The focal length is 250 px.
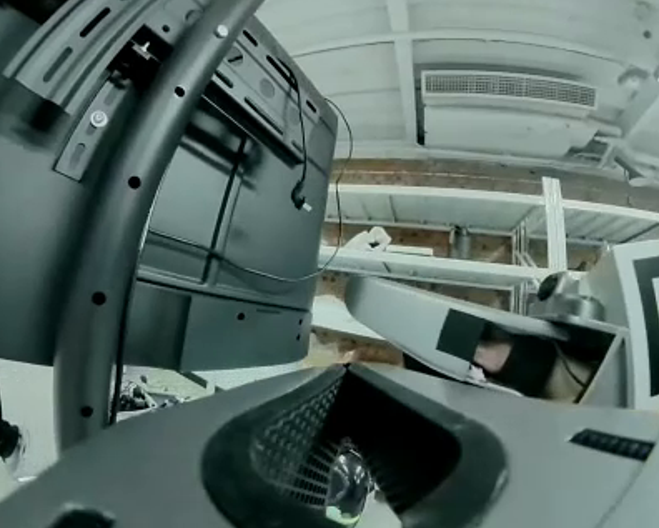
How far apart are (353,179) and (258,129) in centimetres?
212.0

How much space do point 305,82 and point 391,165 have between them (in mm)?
1843

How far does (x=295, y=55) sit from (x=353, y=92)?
23.25 inches

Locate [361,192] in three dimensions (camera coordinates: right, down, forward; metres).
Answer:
(0.208, -0.460, 1.558)

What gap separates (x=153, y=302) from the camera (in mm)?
268

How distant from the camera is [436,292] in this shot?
1.871 meters

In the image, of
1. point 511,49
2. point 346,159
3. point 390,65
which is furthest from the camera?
point 346,159

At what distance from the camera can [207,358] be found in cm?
31.6

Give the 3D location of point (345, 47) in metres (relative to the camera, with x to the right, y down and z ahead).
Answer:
(0.103, -1.565, 1.449)

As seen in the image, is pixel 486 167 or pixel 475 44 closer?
pixel 475 44

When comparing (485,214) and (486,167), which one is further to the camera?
(486,167)

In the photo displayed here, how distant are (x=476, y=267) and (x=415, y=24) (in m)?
1.574

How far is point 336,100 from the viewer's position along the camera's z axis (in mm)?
2055

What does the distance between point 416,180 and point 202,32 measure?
7.200 ft

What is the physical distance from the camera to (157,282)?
27.8 centimetres

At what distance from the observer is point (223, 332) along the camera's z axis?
13.50 inches

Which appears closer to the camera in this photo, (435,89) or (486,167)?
(435,89)

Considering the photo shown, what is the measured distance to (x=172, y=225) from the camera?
298mm

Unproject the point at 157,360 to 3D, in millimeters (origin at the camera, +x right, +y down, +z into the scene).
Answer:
(-209, 119, 265)

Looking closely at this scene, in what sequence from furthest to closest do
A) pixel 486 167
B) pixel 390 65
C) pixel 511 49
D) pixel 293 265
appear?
pixel 486 167 → pixel 390 65 → pixel 511 49 → pixel 293 265

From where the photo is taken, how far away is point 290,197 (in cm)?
49.9

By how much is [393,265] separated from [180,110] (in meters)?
1.561

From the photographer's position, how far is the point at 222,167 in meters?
0.360
